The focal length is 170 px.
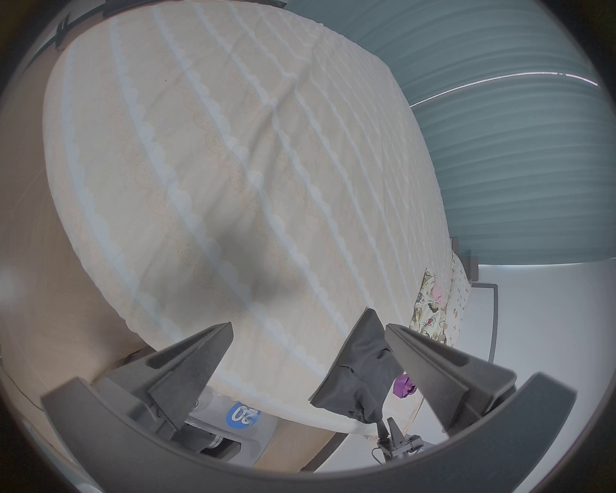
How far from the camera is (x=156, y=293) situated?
108mm

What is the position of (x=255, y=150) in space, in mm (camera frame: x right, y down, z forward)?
(-56, -106, 165)

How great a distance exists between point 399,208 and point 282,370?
43.5 centimetres

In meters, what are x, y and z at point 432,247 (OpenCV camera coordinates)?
(0.564, 0.007, 0.641)

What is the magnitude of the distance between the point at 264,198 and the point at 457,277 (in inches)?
59.73

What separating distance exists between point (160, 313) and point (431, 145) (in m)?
1.750

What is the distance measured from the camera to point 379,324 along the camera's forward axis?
0.291m

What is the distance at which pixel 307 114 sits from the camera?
21.6 cm

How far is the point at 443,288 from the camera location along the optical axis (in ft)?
2.803

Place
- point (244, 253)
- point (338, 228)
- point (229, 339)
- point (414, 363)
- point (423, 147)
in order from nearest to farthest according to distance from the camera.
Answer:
1. point (414, 363)
2. point (229, 339)
3. point (244, 253)
4. point (338, 228)
5. point (423, 147)

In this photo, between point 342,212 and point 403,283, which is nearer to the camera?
point 342,212

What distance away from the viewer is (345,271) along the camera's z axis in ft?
0.833

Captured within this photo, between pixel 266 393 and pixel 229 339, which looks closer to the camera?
pixel 229 339

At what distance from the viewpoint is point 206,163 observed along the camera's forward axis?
134 mm

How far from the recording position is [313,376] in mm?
207

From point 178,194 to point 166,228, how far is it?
31 mm

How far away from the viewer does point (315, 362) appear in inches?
8.27

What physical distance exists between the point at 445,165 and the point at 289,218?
5.324 feet

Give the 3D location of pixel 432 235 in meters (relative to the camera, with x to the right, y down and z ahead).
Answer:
(0.579, -0.051, 0.657)

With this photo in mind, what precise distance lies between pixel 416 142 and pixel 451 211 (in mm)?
1057

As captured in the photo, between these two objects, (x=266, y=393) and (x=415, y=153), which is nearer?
(x=266, y=393)

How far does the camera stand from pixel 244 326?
15.5 centimetres

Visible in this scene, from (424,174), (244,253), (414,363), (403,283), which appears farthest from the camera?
(424,174)
